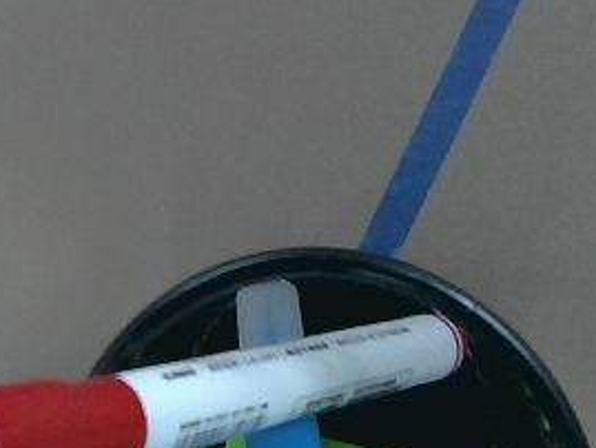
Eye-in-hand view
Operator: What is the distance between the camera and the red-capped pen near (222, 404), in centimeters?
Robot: 14.9 cm
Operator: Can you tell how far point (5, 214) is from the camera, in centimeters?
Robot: 27.2 cm
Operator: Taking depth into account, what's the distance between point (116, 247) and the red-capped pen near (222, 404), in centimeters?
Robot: 12.8 cm
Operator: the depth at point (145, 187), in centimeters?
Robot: 27.0 cm
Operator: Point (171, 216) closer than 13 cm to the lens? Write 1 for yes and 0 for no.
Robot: 0
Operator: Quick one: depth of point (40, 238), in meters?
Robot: 0.271 m
